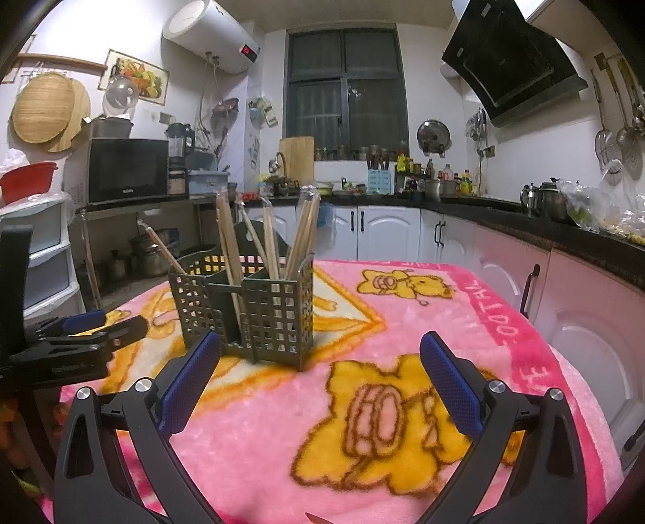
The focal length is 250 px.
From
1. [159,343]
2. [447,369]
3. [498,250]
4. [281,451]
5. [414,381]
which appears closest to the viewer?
[447,369]

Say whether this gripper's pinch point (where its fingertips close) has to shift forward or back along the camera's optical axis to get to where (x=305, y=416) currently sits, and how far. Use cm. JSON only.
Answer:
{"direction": "forward", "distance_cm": 6.9}

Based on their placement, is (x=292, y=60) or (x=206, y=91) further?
(x=292, y=60)

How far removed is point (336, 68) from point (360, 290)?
2415 mm

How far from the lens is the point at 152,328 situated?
332 mm

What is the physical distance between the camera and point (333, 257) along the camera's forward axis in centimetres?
166.4

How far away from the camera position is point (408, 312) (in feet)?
1.29

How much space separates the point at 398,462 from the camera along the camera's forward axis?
142 mm

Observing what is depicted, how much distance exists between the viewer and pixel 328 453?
0.516 ft

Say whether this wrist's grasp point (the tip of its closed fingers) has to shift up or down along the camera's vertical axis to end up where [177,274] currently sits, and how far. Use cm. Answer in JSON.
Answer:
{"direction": "up", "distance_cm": 2.5}

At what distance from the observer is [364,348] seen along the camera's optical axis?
0.30 meters

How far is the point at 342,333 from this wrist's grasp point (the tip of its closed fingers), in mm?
224

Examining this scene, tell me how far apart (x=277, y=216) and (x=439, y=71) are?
2035 mm

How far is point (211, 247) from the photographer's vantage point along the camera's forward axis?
1661 millimetres

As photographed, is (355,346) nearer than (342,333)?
Yes

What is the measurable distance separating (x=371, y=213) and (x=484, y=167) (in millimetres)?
985

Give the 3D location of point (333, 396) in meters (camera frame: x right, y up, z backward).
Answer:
(0.014, -0.132, -0.226)

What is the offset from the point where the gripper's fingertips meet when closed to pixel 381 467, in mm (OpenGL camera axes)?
(46, -120, -10)

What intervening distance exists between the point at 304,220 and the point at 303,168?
1.91 metres

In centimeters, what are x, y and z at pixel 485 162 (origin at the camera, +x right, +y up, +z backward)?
(122.8, 75.9, -141.6)

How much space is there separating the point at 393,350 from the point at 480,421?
0.25 metres

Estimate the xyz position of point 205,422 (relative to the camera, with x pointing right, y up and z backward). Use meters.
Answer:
(-0.108, -0.148, -0.180)

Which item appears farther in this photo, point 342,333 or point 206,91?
point 206,91

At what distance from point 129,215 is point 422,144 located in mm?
2218

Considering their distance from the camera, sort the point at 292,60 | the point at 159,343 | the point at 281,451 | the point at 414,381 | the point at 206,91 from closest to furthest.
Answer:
the point at 281,451 → the point at 414,381 → the point at 159,343 → the point at 206,91 → the point at 292,60

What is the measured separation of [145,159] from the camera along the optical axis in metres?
0.77

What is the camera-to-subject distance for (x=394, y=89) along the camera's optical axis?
180.6cm
